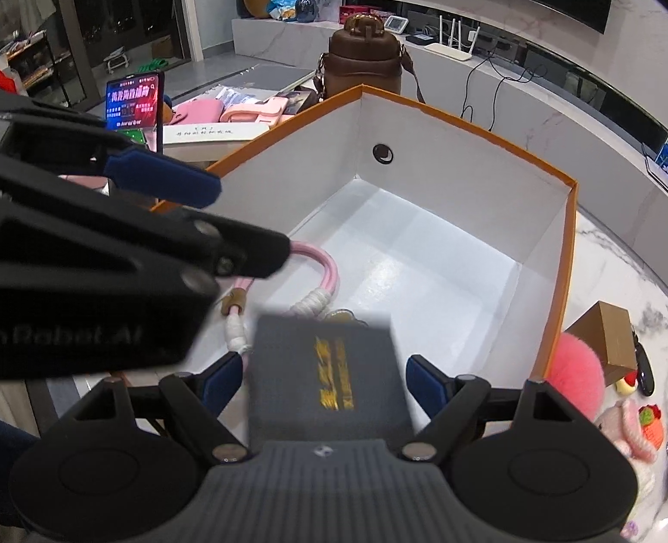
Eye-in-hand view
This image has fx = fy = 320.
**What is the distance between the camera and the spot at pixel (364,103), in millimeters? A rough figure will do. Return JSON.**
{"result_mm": 283}

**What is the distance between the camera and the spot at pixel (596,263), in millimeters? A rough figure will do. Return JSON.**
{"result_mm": 304}

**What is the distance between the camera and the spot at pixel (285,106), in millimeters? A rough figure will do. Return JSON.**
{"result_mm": 408}

